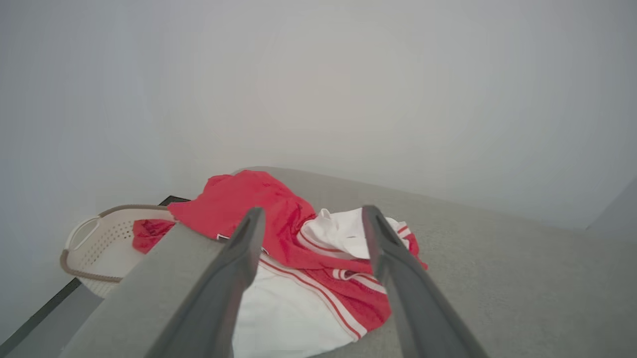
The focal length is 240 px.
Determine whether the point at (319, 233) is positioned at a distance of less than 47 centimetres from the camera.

yes

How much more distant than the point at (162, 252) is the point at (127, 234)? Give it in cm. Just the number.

36.1

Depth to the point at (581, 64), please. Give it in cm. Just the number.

46.6

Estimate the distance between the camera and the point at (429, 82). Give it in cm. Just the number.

53.4

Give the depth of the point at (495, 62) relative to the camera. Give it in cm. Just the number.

49.3

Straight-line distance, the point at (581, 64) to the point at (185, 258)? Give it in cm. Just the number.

80.7

